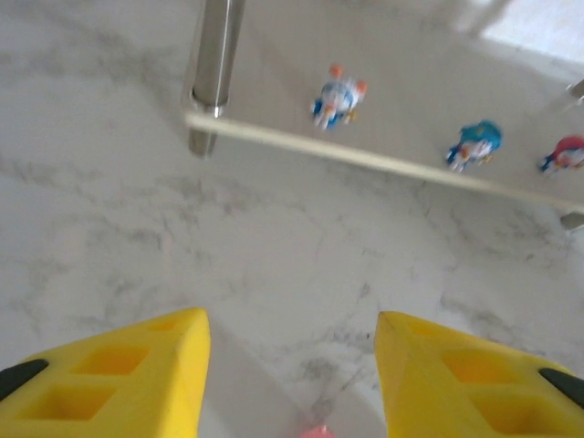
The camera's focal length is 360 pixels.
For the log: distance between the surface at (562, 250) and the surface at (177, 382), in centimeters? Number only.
50.0
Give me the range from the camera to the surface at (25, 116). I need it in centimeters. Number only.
28.9
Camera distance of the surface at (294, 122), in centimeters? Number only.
29.0
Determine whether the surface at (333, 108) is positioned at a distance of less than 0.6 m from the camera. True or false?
true
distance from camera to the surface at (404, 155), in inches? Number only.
12.4
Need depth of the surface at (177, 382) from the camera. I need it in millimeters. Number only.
72
